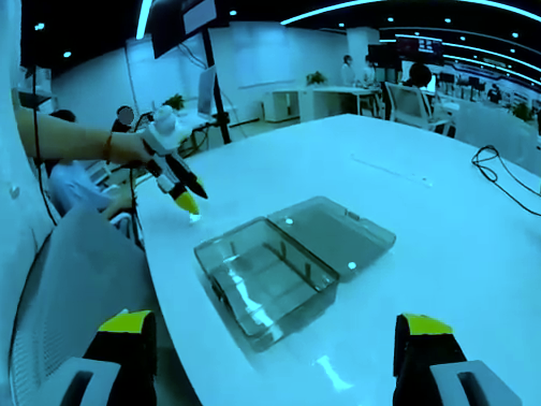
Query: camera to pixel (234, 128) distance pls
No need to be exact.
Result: 480 centimeters
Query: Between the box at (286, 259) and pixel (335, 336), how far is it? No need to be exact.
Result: 13 centimeters
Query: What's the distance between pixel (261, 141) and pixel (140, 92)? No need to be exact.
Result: 452 centimeters
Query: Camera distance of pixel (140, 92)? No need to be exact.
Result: 382 centimeters
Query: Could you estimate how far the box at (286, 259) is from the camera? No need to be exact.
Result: 31 centimeters
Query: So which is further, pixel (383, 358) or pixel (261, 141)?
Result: pixel (261, 141)
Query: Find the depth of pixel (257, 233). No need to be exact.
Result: 34 centimeters
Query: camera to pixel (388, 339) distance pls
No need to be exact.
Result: 18 centimeters
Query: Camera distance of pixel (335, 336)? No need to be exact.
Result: 20 centimeters
